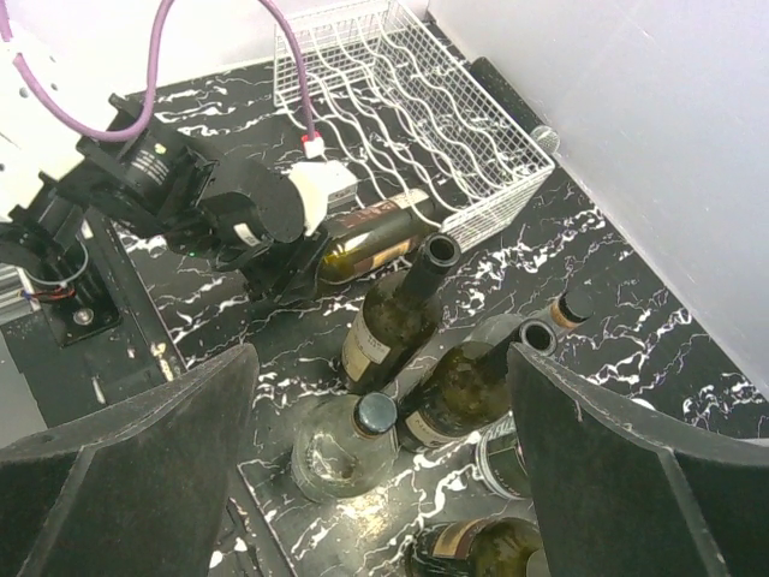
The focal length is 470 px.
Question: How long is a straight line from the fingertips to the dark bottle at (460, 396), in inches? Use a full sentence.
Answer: From the fingertips, the distance to the dark bottle at (460, 396) comes to 10.4 in.

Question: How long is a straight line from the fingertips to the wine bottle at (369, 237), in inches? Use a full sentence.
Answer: From the fingertips, the distance to the wine bottle at (369, 237) comes to 16.8 in.

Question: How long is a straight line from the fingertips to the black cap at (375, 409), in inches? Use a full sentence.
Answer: From the fingertips, the distance to the black cap at (375, 409) comes to 6.9 in.

